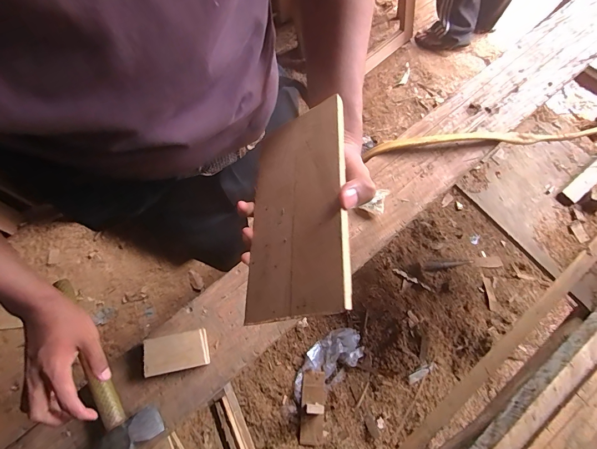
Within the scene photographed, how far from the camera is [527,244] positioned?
882 millimetres

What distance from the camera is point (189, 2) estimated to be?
223 mm

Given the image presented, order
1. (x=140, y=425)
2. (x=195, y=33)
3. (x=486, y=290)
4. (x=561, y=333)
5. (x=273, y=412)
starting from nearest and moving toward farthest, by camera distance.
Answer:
(x=195, y=33)
(x=140, y=425)
(x=561, y=333)
(x=273, y=412)
(x=486, y=290)

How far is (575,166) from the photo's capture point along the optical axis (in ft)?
3.17

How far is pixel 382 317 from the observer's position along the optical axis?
1.22m

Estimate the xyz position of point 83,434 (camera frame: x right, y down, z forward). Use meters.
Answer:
(-0.315, 0.307, 0.491)

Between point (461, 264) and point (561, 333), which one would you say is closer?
point (561, 333)

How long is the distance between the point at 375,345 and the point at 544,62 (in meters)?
0.94

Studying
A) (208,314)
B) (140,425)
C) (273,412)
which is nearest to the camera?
(140,425)

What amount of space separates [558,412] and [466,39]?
1.68 meters

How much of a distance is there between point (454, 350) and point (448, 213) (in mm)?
533

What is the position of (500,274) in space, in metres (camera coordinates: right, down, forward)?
(0.760, 0.189, 1.263)

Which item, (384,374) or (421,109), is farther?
(421,109)

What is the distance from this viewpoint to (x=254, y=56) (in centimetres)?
34.5

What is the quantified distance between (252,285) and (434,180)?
473mm

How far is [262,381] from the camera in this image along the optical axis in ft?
3.77

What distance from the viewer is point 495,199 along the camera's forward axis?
91.5cm

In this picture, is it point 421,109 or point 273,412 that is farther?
point 421,109

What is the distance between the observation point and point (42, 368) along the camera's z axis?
40.5 cm

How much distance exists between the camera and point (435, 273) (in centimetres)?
127.8

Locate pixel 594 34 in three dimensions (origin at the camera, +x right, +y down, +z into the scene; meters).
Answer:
(0.702, -0.449, 0.795)

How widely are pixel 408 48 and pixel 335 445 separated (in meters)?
1.74

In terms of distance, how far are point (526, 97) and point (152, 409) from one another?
3.007 feet
